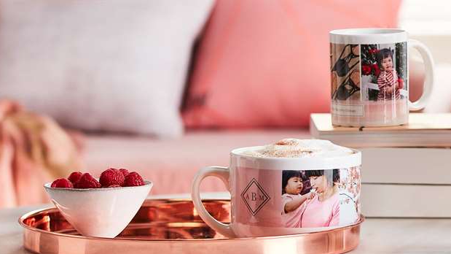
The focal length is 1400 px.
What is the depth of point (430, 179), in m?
1.520
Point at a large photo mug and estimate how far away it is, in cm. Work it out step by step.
Location: (285, 193)
Opposite edges: (193, 198), (359, 187)
Span in pixels = √((359 − 193)² + (198 − 187)²) = 166 px
Physical span ≈ 15.4 cm
Distance = focal length × physical span ÷ span in pixels = 1400 × 15.4 ÷ 166 = 129.9 cm
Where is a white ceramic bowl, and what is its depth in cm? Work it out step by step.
Location: (99, 208)
Opposite edges: (57, 206), (140, 206)
Span in pixels = 140 − 57 = 83 px
Physical span ≈ 8.0 cm
Distance = focal length × physical span ÷ span in pixels = 1400 × 8.0 ÷ 83 = 134.9 cm
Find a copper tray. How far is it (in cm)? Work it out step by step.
Location: (175, 239)
Opposite edges: (24, 236), (356, 245)
Span in pixels = √((356 − 24)² + (245 − 236)²) = 332 px
Physical span ≈ 30.0 cm
Distance = focal length × physical span ÷ span in pixels = 1400 × 30.0 ÷ 332 = 126.5 cm
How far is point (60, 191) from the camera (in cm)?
133.1
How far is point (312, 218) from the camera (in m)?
1.295
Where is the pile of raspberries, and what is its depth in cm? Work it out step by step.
Location: (104, 179)
Opposite edges: (52, 182), (142, 178)
Span in pixels = √((142 − 52)² + (182 − 178)²) = 90 px
Physical span ≈ 8.7 cm
Distance = focal length × physical span ÷ span in pixels = 1400 × 8.7 ÷ 90 = 135.3 cm
